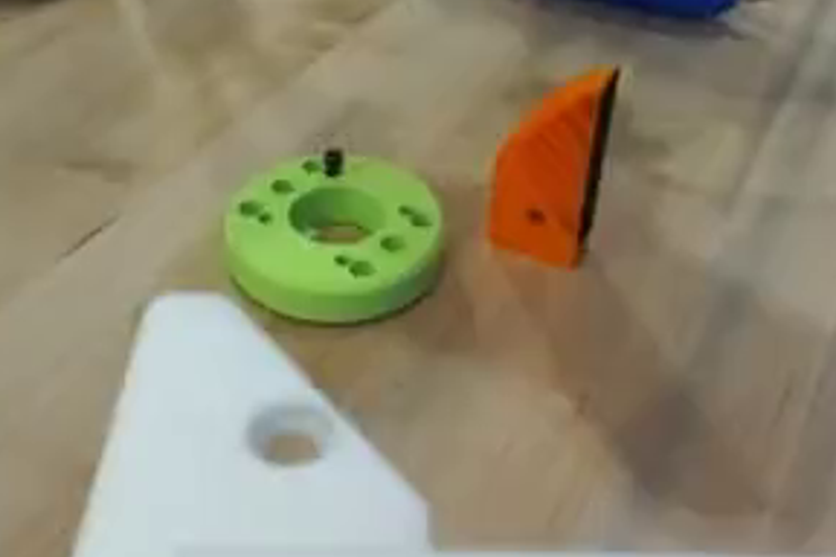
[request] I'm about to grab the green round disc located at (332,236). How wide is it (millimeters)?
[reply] Best guess: 85 mm.
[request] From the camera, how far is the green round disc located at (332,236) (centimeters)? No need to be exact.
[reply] 44 cm from the camera.
